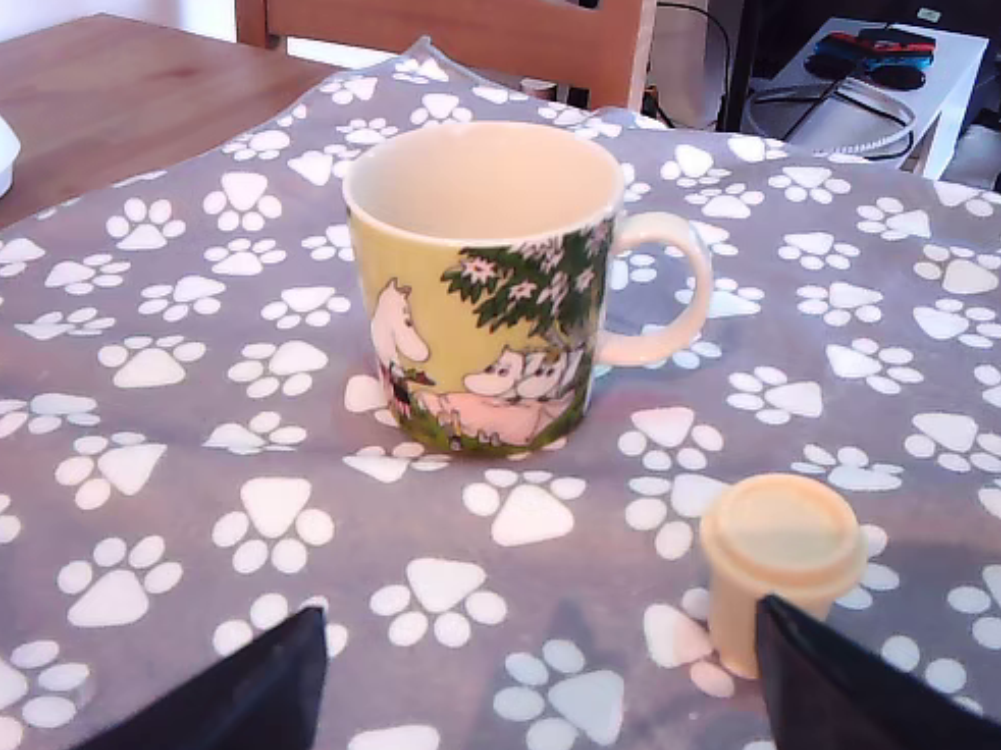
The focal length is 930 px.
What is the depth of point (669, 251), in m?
0.39
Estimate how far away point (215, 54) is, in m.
0.61
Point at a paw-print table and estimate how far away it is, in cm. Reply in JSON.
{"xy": [109, 439], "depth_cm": 29.3}
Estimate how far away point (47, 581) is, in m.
0.25
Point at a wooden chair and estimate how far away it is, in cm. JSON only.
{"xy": [455, 11], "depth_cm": 63.2}
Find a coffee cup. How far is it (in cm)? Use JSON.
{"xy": [488, 286], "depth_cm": 24.8}
